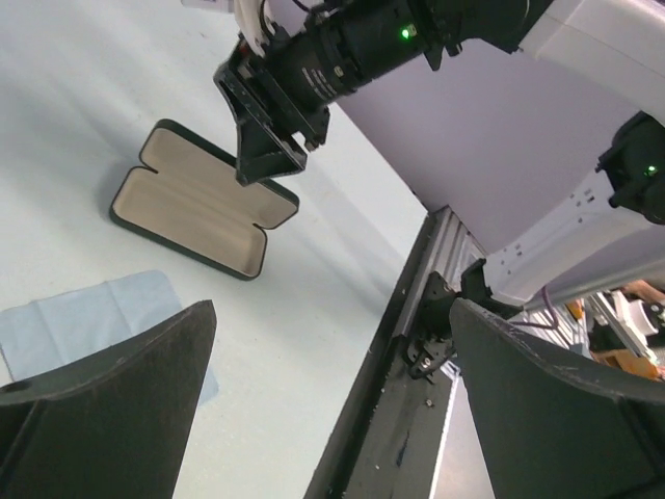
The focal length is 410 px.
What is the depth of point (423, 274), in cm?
69.8
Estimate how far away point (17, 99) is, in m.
0.372
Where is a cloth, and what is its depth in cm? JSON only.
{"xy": [49, 333], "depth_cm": 31.3}
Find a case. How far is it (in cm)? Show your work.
Position in the image: (183, 200)
Opposite edges: (136, 167), (266, 239)
Apparent size = √((266 - 136)² + (239 - 167)²) = 149 px
Physical size ≈ 16.2 cm
Distance = focal length × physical size / apparent size = 410 × 16.2 / 149 = 44.6 cm
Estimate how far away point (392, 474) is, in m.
0.475
